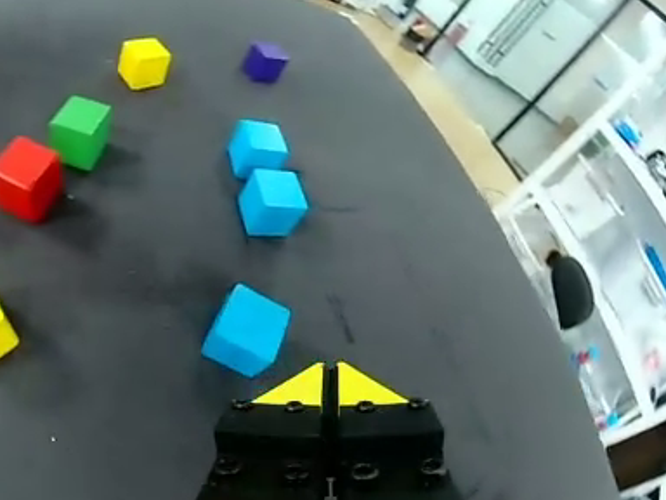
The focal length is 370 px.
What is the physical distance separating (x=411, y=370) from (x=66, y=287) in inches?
8.38

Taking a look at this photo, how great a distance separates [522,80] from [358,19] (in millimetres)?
1916

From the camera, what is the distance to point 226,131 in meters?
0.27

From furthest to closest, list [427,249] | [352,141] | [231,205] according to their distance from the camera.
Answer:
[352,141] → [427,249] → [231,205]

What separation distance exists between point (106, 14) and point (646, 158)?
1654 mm

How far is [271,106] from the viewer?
32.1 centimetres

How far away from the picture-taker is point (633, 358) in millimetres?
1001

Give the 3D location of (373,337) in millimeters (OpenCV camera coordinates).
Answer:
(26, 57, 233)

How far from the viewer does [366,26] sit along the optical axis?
3.49 metres

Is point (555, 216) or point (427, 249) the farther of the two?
point (555, 216)

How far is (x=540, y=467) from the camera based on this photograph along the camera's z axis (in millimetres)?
238

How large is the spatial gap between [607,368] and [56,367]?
1852 millimetres

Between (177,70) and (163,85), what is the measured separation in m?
0.03

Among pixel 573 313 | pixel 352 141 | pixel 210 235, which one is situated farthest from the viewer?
pixel 573 313

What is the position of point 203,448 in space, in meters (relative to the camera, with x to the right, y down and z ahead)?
(-0.059, 0.092, 0.143)

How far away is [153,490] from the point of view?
4.69 inches

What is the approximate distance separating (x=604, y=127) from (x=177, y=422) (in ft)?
5.12

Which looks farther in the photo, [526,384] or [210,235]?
[526,384]

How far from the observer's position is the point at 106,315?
0.15m

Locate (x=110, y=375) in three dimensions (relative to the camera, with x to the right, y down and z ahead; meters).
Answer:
(-0.101, 0.058, 0.138)

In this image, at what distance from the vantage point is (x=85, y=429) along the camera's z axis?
0.386 feet

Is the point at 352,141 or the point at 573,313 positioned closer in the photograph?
the point at 352,141

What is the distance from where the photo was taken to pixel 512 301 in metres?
0.35
